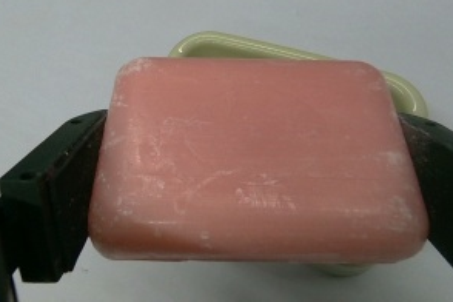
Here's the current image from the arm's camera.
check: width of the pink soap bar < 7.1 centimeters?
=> yes
